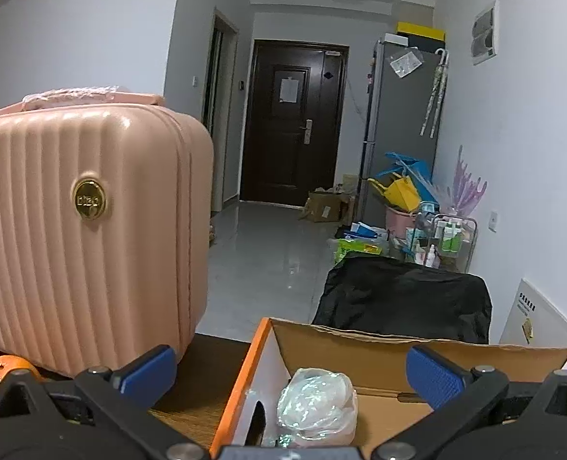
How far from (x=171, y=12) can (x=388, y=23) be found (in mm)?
2796

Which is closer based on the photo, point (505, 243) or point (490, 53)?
point (505, 243)

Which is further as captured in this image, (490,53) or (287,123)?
(287,123)

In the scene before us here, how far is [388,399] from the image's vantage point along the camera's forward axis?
0.302 m

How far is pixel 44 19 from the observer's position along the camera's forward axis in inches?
86.01

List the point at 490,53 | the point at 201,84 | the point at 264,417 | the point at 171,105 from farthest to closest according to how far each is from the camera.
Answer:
the point at 201,84
the point at 171,105
the point at 490,53
the point at 264,417

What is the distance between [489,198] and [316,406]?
1.678 metres

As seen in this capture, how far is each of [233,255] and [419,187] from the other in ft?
4.827

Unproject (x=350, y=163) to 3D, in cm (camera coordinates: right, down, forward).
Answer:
(83.0, -83.7, 442.3)

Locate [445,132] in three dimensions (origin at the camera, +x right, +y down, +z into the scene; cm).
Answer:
(115.7, -72.3, 236.7)

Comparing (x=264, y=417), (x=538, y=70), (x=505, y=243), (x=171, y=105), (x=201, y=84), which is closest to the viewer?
(x=264, y=417)

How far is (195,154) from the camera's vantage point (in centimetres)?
27.7

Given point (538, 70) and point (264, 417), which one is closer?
point (264, 417)

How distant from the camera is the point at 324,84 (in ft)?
13.813

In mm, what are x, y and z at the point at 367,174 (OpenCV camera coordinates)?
(635, -429, 2673)

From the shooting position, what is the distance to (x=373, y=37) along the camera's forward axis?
12.855 feet

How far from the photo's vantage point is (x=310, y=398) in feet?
0.752

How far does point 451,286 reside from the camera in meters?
0.932

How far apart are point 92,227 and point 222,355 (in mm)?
198

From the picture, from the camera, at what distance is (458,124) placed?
208.9 cm

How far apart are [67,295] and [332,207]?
3.841 metres

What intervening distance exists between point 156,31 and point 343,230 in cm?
219.9

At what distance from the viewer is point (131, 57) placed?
2220mm
